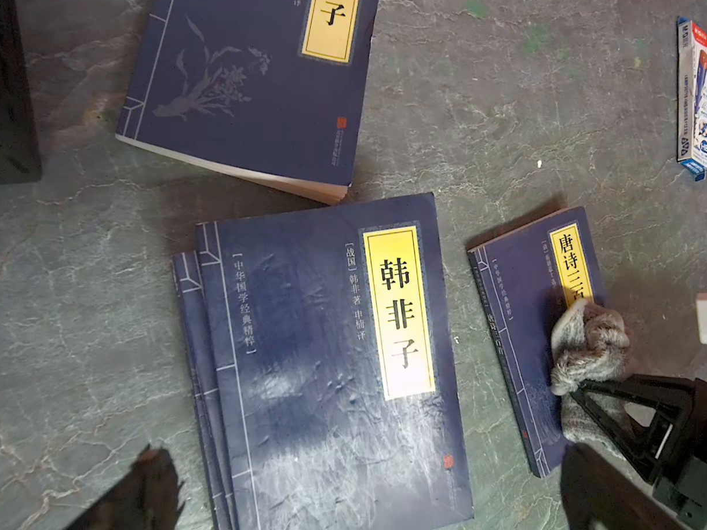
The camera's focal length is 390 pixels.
Which side of the image would the book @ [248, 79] move toward on its way to the cloth @ [589, 332], the left or the right?
Right
Hey, how would you shift the cloth @ [589, 332] so it ends up where the yellow title label @ [565, 236] is? Use the camera's left/right, up/down and forward/back. [centimetres]
Left 0.7 centimeters, up 7.8 centimeters, forward 2.6 centimeters
The book is the goal; which way does the yellow title label move relative to the camera: farther or closer?
Closer
Regarding the picture, is the book down or up from the cloth @ [589, 332]?
Up
